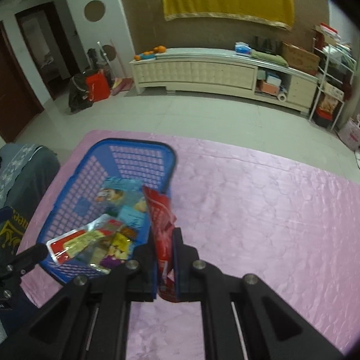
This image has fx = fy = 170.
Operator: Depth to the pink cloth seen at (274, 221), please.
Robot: 31.1 cm
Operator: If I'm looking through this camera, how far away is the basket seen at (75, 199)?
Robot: 26.8 cm
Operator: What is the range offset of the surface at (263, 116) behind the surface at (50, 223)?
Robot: 98.0 cm
